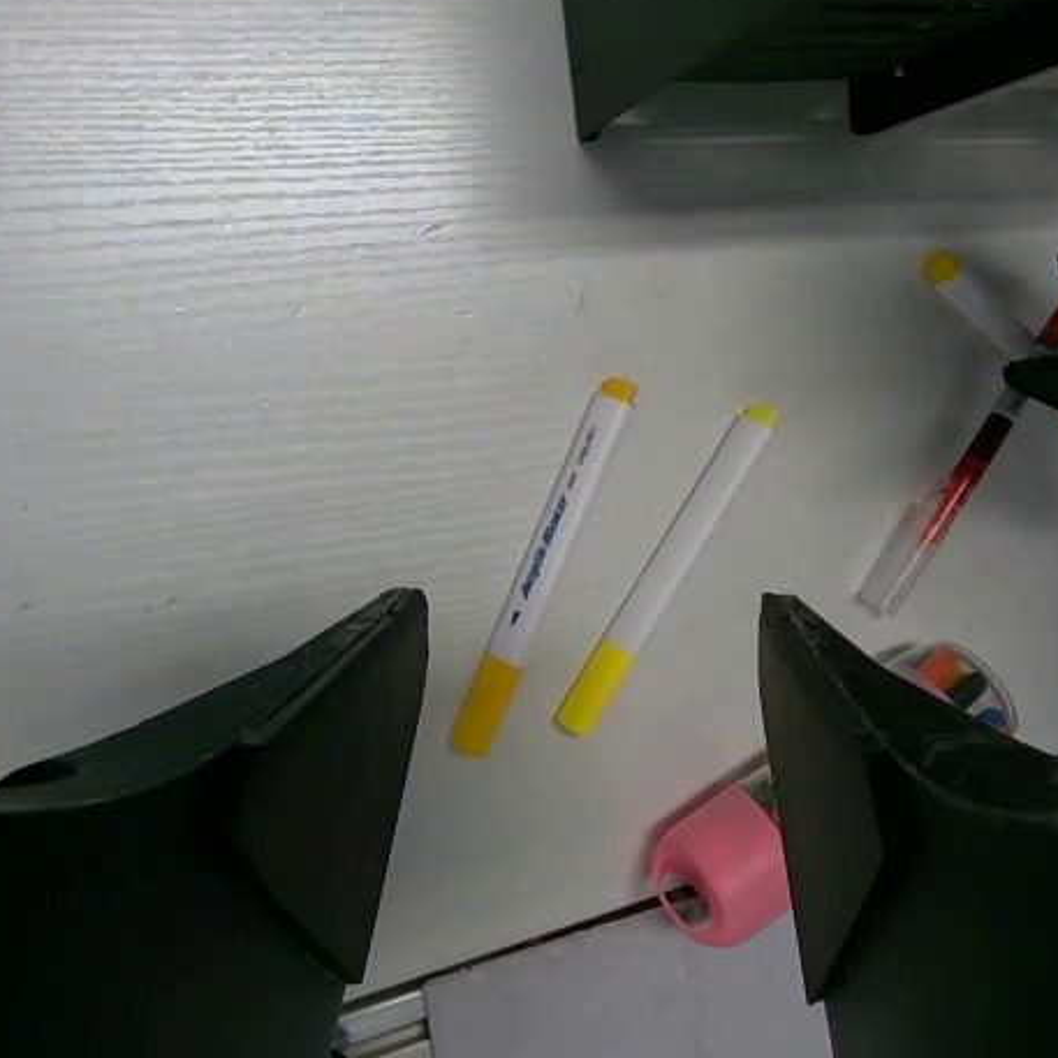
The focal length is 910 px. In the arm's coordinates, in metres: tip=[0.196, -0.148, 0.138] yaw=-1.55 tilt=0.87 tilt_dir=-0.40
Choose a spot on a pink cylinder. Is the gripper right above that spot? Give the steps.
Pink cylinder: pixel (725, 873)
Spot straight below the gripper: (416, 526)
Offset right in the picture ≈ 0.085 m
Offset up in the picture ≈ -0.110 m
Picture right, in the arm's axes = (cos(yaw), sin(yaw)) = (cos(-1.55), sin(-1.55)) = (0.021, -1.000)
Picture up, in the arm's axes = (-sin(yaw), cos(yaw)) = (1.000, 0.021)
Move = offset right · picture right + offset up · picture up = 0.085 · (0.021, -1.000) + (-0.110) · (1.000, 0.021) = (-0.108, -0.087) m
New position = tip + move = (0.196, -0.148) + (-0.108, -0.087) = (0.088, -0.235) m
Distance to move = √((-0.108)² + (-0.087)²) = 0.139 m
Lined up (within 0.02 m)? 0.139 ≥ 0.02, so no
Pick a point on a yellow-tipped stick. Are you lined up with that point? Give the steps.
Yellow-tipped stick: pixel (975, 306)
Spot straight below the gripper: (416, 526)
Offset right in the picture ≈ 0.207 m
Offset up in the picture ≈ 0.072 m
Picture right, in the arm's axes = (cos(yaw), sin(yaw)) = (cos(-1.55), sin(-1.55)) = (0.021, -1.000)
Picture up, in the arm's axes = (-sin(yaw), cos(yaw)) = (1.000, 0.021)
Move = offset right · picture right + offset up · picture up = 0.207 · (0.021, -1.000) + 0.072 · (1.000, 0.021) = (0.076, -0.205) m
New position = tip + move = (0.196, -0.148) + (0.076, -0.205) = (0.272, -0.353) m
Distance to move = √(0.076² + (-0.205)²) = 0.219 m
Lined up (within 0.02 m)? 0.219 ≥ 0.02, so no
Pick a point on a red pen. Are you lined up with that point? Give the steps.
Red pen: pixel (952, 503)
Spot straight below the gripper: (416, 526)
Offset right in the picture ≈ 0.197 m
Offset up in the picture ≈ -0.001 m
Picture right, in the arm's axes = (cos(yaw), sin(yaw)) = (cos(-1.55), sin(-1.55)) = (0.021, -1.000)
Picture up, in the arm's axes = (-sin(yaw), cos(yaw)) = (1.000, 0.021)
Move = offset right · picture right + offset up · picture up = 0.197 · (0.021, -1.000) + (-0.001) · (1.000, 0.021) = (0.003, -0.197) m
New position = tip + move = (0.196, -0.148) + (0.003, -0.197) = (0.199, -0.345) m
Distance to move = √(0.003² + (-0.197)²) = 0.197 m
Lined up (within 0.02 m)? 0.197 ≥ 0.02, so no
